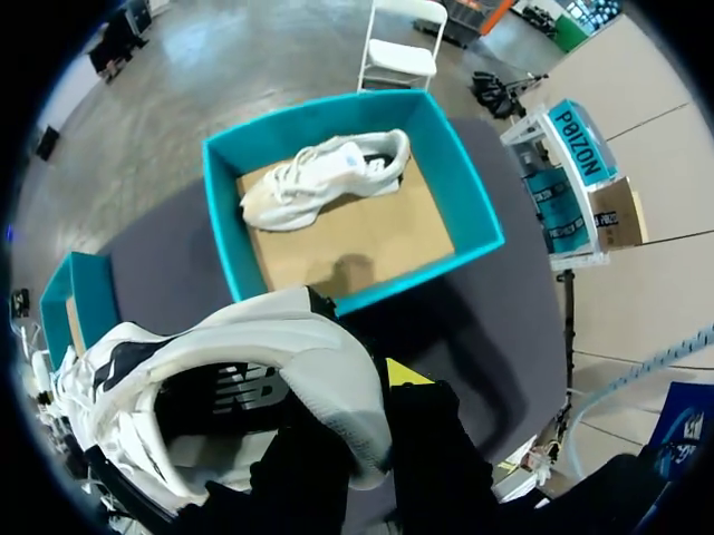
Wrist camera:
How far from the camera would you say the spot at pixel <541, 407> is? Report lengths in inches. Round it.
19

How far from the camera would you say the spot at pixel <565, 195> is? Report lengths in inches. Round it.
36

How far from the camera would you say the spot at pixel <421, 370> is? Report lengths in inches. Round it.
17

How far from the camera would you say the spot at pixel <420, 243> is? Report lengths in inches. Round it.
17

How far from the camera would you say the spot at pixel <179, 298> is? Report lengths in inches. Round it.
13

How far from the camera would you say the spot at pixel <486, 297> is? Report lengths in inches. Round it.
18

